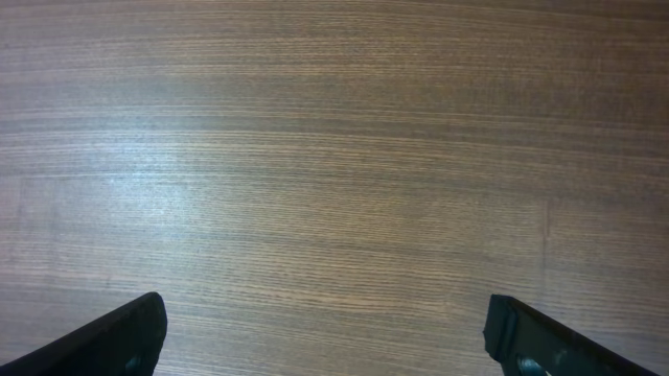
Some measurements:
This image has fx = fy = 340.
Prompt: Please compare the spot at pixel (290, 300) and the spot at pixel (109, 77) and say which is nearer to the camera.
Response: The closer one is the spot at pixel (290, 300).

Prompt: Quick sanity check: the spot at pixel (502, 110) more than 5 in out from the camera? Reply YES or NO.
Response: YES

Prompt: how far away is the spot at pixel (304, 231) from the camera in this shot
Measure in inches. A rough figure will do.
Response: It's roughly 12 in from the lens.

Prompt: For this image, determine the depth of the spot at pixel (478, 116). Measure in inches. A rough figure will do.
Response: Estimated at 12 in.

Prompt: Guess how far the spot at pixel (25, 358) is from the lens. Measure in inches. A rough figure will do.
Response: The camera is 2 in from the spot at pixel (25, 358).

